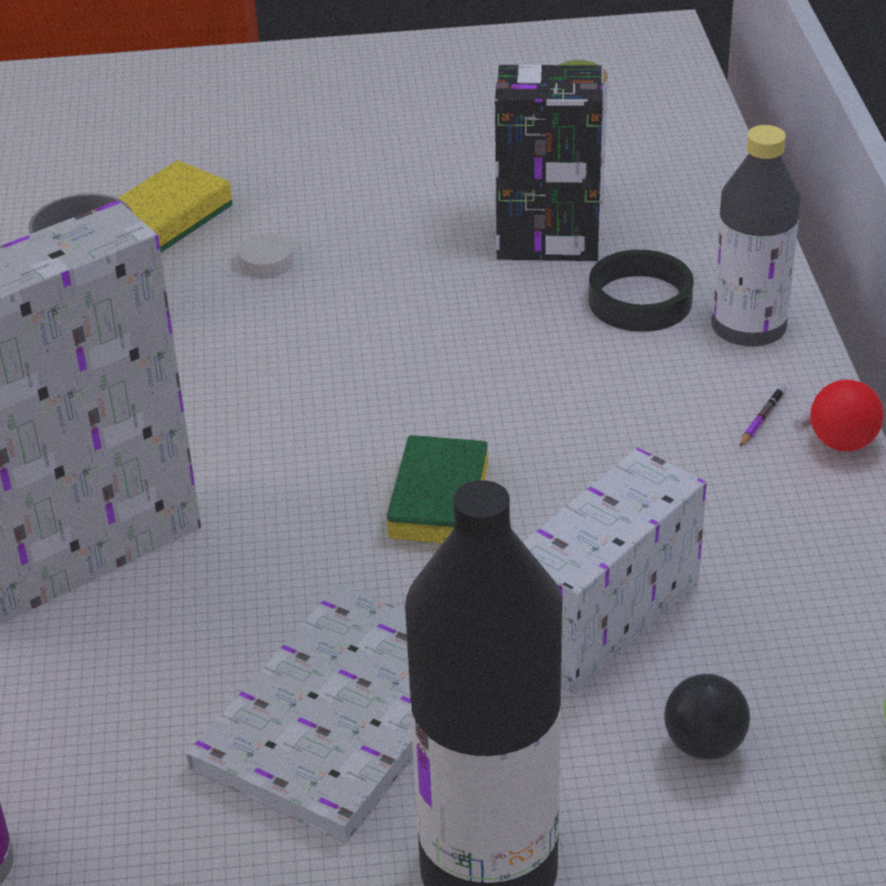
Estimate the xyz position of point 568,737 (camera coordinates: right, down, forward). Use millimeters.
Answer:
(85, 200, 1294)

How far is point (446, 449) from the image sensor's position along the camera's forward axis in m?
1.492

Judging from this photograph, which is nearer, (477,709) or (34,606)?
(477,709)

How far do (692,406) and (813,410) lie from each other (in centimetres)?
10.9

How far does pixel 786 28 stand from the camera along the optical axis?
189.3cm

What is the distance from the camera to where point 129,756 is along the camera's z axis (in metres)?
1.292

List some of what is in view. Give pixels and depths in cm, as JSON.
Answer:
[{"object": "pencil", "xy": [763, 413], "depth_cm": 154.3}]

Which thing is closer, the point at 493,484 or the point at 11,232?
the point at 493,484

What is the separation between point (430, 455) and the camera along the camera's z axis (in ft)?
4.879

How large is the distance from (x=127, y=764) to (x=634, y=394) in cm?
53.7

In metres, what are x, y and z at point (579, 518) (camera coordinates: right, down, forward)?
(0.094, 0.052, 1.317)

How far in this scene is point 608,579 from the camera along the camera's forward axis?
128.6 centimetres

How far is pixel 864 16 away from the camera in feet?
11.960

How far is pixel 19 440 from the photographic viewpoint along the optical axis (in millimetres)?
1313

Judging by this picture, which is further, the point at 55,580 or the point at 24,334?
the point at 55,580

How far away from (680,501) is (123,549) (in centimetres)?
41.8

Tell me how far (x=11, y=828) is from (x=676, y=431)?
2.007 ft

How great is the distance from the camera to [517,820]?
1.123m
